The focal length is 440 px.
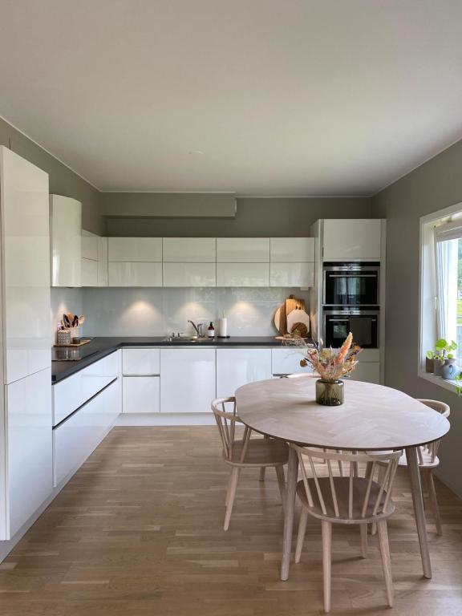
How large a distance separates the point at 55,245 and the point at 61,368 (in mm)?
1133

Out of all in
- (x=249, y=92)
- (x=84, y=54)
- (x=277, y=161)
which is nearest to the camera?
(x=84, y=54)

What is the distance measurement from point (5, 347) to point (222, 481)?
204 cm

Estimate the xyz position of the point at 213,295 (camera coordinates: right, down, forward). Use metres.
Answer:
(-0.22, -0.16, 5.60)

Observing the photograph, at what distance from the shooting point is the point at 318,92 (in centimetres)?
262

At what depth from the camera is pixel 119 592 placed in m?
2.27

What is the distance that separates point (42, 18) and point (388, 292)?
3.97 metres

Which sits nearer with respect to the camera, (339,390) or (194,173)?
(339,390)

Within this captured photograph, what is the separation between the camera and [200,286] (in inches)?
210

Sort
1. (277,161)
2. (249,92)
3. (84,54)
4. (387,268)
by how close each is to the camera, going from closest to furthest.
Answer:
(84,54), (249,92), (277,161), (387,268)

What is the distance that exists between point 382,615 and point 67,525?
1973mm

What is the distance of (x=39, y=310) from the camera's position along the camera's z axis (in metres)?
2.81

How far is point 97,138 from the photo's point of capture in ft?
11.1

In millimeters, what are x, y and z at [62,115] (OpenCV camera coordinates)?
(-1118, -1278, 2959)

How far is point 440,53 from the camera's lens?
2150 mm

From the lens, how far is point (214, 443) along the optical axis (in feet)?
14.7

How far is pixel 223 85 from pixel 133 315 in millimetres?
3562

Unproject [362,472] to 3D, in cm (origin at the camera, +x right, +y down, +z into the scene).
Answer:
(113, 141, 383)

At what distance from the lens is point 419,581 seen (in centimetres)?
236

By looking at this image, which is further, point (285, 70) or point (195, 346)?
point (195, 346)

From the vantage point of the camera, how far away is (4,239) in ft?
7.79

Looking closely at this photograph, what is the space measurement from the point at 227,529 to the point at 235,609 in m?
0.69

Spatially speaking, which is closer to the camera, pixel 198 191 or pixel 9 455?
pixel 9 455
